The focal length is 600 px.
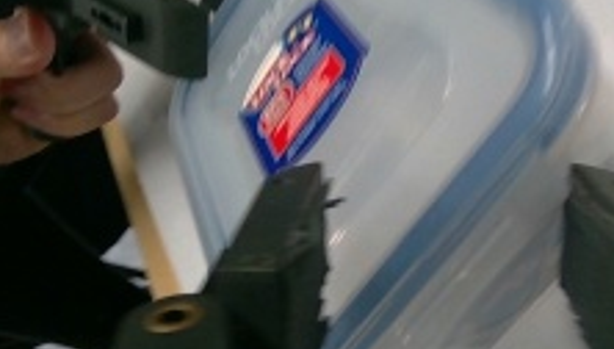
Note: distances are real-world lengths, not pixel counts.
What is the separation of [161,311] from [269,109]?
0.347 ft

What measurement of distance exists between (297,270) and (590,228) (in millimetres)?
42

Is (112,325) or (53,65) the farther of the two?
(112,325)

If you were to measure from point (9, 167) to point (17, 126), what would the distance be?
4.60 inches

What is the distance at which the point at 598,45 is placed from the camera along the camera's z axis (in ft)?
0.49

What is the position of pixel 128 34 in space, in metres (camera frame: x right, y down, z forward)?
(-0.051, -0.040, 0.183)

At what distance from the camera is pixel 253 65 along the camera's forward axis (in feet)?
0.60

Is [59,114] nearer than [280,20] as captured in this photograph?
No

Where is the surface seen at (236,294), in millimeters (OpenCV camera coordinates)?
(-8, 14, 73)

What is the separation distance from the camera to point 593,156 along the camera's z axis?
13.4 centimetres

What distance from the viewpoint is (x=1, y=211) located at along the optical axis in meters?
0.42

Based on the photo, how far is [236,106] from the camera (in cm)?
18.6

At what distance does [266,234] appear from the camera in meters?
0.08

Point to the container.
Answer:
(391,126)

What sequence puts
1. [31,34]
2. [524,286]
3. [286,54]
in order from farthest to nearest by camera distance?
[31,34] → [286,54] → [524,286]

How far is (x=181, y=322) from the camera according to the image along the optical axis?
0.230 ft

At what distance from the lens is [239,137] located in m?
0.18
